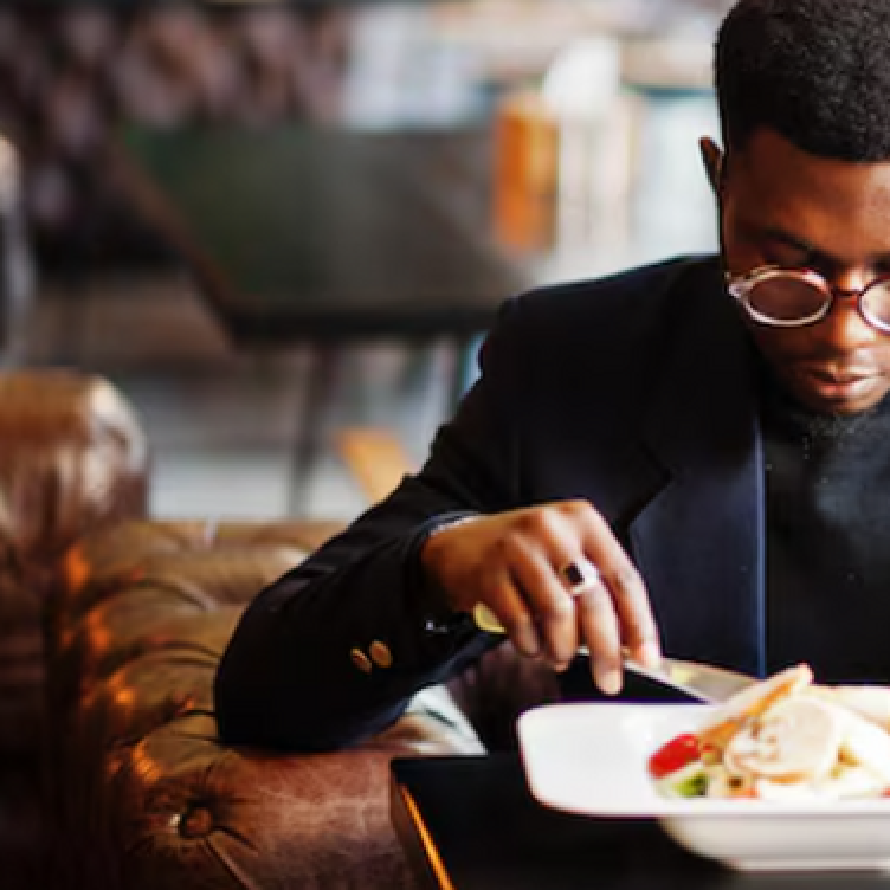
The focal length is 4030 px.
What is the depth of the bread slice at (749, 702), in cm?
209.0
